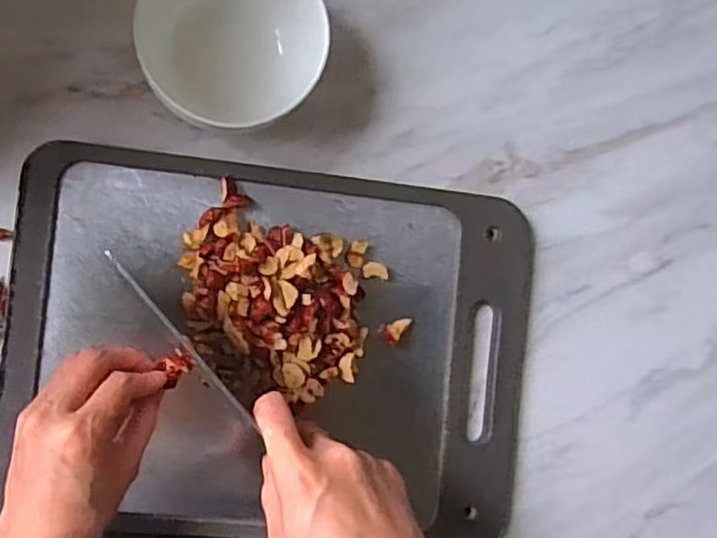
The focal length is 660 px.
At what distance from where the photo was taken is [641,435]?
0.538 meters

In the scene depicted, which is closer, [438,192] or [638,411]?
[438,192]

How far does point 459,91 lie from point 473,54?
3.1 cm

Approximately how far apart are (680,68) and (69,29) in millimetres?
461

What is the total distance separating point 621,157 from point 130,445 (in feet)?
1.369

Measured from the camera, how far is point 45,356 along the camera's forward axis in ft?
1.288

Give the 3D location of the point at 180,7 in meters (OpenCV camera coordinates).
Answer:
(-0.110, -0.160, 0.397)

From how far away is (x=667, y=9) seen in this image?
0.568 m

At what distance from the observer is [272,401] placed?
0.341m

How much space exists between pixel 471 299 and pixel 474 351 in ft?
0.128

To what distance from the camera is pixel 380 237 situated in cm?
46.8

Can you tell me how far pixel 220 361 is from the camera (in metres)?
0.419

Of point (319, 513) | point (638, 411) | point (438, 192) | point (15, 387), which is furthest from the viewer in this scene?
point (638, 411)

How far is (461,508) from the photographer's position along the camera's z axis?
480 mm

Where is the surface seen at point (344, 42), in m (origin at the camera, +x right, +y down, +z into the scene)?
(-0.013, -0.160, 0.479)

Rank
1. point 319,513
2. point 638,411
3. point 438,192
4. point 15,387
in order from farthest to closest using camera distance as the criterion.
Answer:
point 638,411, point 438,192, point 15,387, point 319,513

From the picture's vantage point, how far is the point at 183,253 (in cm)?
42.2

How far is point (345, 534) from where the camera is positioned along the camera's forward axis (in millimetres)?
310

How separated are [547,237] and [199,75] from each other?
28.0 cm

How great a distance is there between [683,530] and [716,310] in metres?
0.169

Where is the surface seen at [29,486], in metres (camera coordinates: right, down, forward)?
(-0.178, 0.118, 0.329)

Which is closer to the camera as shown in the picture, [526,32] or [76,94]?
[76,94]
